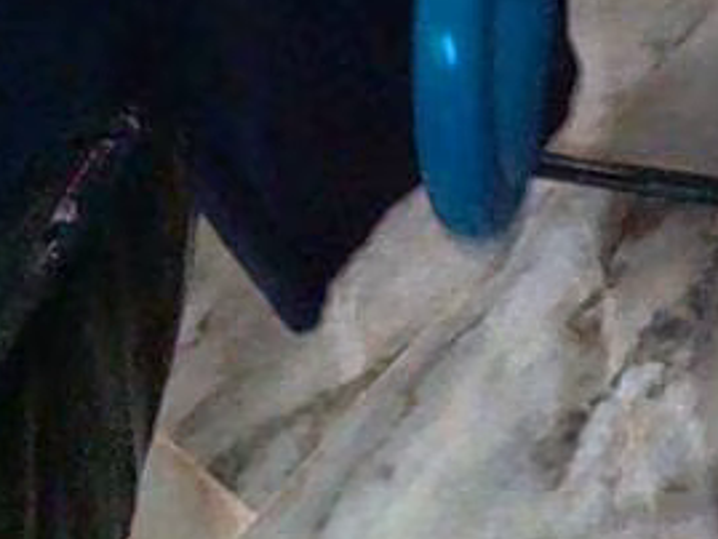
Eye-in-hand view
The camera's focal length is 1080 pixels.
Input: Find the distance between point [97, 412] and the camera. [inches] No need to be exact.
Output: Estimated at 3 in.
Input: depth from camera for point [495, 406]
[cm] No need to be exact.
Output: Estimated at 84 cm.
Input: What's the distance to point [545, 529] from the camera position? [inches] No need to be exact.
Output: Roughly 31 in from the viewpoint.
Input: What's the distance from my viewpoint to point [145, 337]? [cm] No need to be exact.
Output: The camera is 9 cm from point [145, 337].
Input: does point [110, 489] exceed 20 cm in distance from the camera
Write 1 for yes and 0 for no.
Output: 0
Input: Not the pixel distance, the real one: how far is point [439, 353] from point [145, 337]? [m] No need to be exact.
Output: roughly 0.79 m
